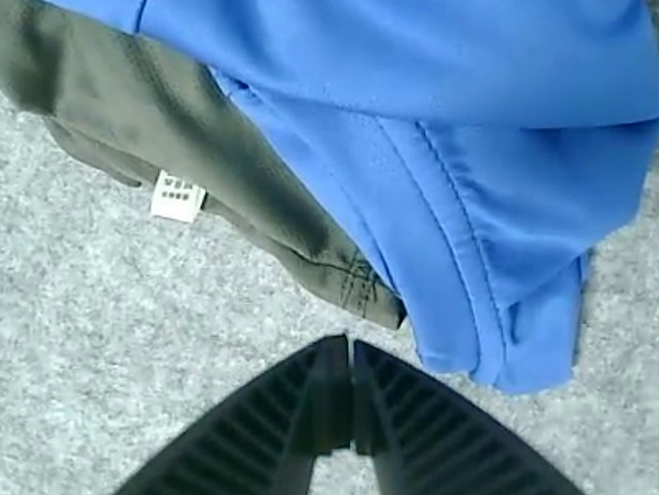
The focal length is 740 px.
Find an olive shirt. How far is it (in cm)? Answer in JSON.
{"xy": [117, 106], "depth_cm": 20.1}
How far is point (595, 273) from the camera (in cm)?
23.0
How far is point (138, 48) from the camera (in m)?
0.18
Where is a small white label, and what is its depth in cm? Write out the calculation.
Location: (176, 194)
Endpoints: (153, 191), (201, 207)
Apparent span = √((201 - 153)² + (207 - 191)²) = 51 px
Real span ≈ 1.6 cm
Depth = focal length · real span / apparent span = 740 · 1.6 / 51 = 23.2 cm
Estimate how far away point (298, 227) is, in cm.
22.0
